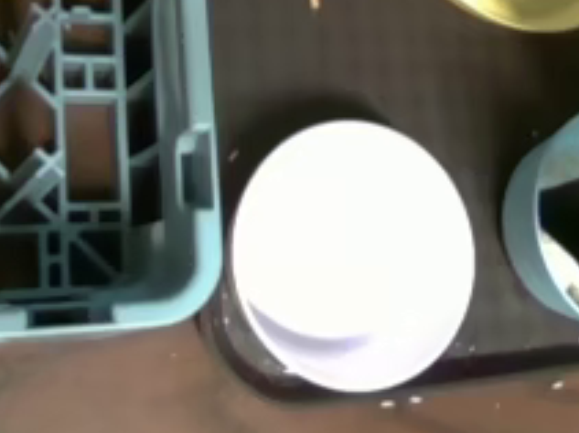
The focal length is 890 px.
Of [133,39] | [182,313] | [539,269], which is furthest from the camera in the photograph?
[539,269]

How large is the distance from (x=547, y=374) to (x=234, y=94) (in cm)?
22.6

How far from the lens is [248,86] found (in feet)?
1.433

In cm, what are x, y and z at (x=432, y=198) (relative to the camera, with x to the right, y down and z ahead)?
(6.7, -0.9, 42.2)

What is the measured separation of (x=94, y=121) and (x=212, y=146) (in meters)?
0.095

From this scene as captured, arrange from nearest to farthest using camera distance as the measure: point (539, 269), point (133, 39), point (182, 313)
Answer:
point (182, 313)
point (133, 39)
point (539, 269)

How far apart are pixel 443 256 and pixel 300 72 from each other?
0.116m

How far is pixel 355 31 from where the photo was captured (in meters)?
0.464

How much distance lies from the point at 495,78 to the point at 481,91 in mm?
13

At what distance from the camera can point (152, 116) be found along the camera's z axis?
39.6cm

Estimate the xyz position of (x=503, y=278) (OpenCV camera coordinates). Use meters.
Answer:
(0.114, 0.032, 0.485)

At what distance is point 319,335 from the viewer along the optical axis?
426 mm

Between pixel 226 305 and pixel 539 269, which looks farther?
pixel 539 269

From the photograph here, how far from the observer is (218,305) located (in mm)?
417

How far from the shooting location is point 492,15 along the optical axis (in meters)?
0.490

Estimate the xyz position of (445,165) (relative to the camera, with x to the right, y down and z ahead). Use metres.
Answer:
(0.083, -0.028, 0.477)

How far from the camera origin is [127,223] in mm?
395

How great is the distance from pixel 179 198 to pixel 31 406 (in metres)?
0.123

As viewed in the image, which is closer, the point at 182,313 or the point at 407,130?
the point at 182,313

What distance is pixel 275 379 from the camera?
1.397 ft

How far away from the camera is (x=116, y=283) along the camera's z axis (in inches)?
15.21

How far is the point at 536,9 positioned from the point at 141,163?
0.827 ft
